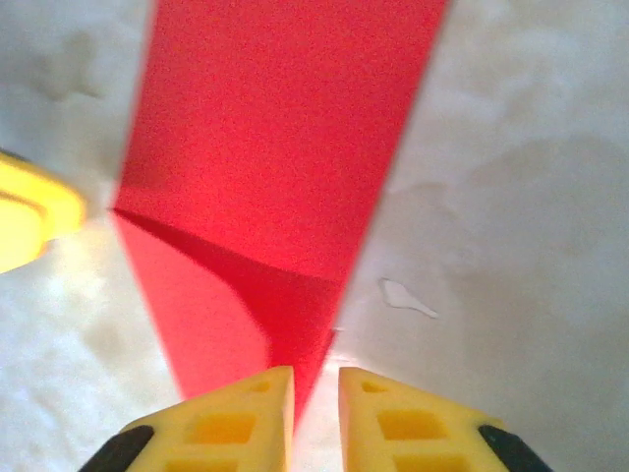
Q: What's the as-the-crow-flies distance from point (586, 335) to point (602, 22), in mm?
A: about 66 millimetres
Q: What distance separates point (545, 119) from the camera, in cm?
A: about 8.4 centimetres
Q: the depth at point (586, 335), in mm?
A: about 85 millimetres
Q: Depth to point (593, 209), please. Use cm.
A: about 8.2 centimetres
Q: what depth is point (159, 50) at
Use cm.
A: about 13.3 centimetres
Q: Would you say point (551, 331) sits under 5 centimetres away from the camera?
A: nope
